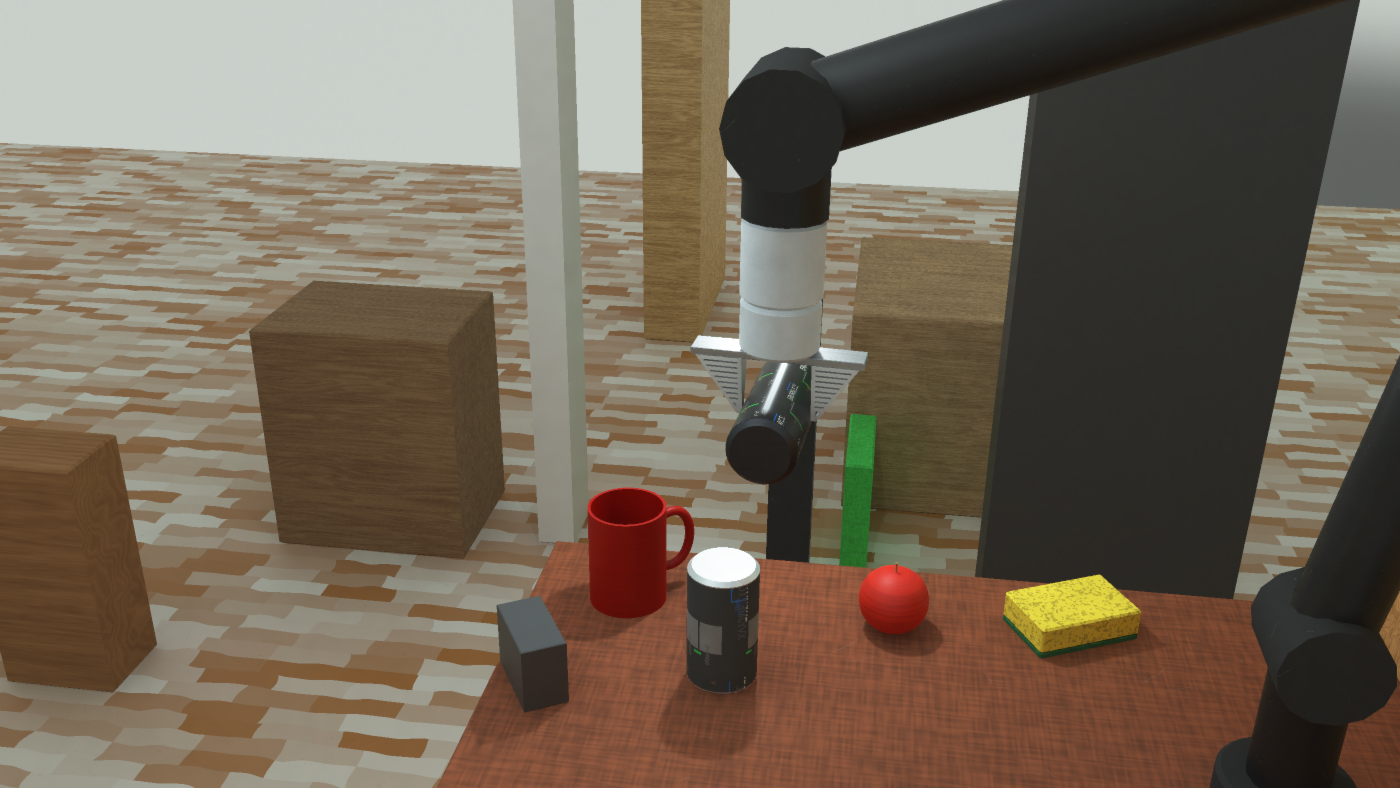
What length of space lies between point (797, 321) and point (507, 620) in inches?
17.24

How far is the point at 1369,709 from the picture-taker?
0.952 meters

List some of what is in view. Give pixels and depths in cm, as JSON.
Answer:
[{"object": "block", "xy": [533, 653], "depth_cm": 113.7}, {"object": "sponge", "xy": [1071, 616], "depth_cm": 124.8}]

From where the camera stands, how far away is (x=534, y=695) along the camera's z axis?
45.48 inches

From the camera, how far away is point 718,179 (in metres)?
3.857

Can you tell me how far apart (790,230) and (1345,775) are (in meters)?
0.641

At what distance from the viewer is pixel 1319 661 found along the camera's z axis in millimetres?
943

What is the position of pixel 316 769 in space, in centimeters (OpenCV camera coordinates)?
(-60.6, 59.3, 203.3)

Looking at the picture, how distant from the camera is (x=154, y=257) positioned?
4341 mm

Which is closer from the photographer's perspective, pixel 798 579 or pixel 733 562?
pixel 733 562

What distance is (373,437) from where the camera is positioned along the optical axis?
252.0 centimetres

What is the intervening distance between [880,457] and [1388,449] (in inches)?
73.46

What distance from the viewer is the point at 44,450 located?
2.093 metres

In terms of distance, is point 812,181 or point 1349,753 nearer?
point 812,181

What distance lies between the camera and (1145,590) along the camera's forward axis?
2253mm

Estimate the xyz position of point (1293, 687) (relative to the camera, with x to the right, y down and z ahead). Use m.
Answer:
(0.440, 0.218, 0.955)

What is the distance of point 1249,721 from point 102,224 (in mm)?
4509

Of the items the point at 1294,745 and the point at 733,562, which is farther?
the point at 733,562
